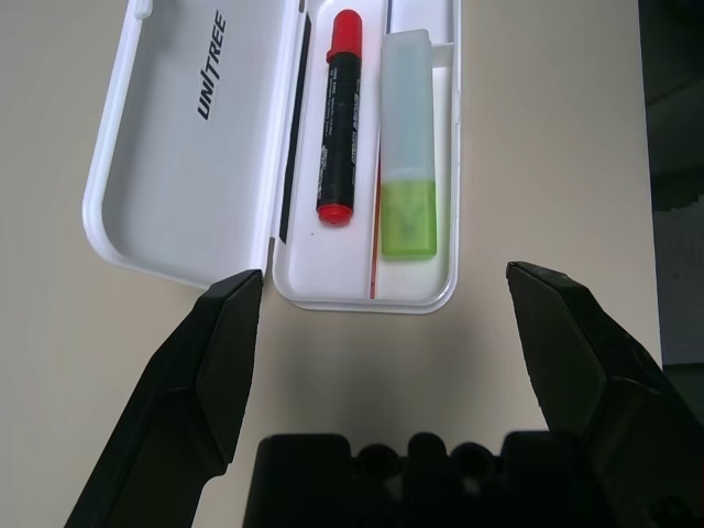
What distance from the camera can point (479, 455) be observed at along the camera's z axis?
0.063 meters

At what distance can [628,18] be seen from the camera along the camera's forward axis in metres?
0.220

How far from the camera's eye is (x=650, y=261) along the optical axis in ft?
0.604

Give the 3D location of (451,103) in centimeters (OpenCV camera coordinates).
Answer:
(5.1, -8.4, 22.4)

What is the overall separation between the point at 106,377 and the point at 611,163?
0.265 metres

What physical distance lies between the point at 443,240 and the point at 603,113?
99 millimetres

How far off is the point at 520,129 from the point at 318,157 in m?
0.103

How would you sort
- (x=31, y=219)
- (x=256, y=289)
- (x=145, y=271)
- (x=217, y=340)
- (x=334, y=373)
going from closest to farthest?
(x=217, y=340) → (x=256, y=289) → (x=145, y=271) → (x=334, y=373) → (x=31, y=219)

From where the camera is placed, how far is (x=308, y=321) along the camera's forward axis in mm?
208

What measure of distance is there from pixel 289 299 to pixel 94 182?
0.320ft

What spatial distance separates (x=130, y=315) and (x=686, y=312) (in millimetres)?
760

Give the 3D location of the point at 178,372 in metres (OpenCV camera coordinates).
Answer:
(-0.032, 0.020, 0.081)

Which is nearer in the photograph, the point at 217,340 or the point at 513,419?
the point at 217,340

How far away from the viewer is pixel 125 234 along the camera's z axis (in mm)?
151

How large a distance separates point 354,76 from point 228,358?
181 mm

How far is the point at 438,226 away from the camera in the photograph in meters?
0.206

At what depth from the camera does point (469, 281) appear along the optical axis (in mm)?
198

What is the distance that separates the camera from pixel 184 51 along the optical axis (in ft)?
0.569

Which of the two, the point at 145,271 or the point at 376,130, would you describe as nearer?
the point at 145,271

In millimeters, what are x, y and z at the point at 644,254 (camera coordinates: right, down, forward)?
(125, -5, 186)

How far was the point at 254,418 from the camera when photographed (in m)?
0.199

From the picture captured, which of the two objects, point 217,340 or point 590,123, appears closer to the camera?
point 217,340

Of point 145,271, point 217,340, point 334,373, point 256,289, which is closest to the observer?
point 217,340
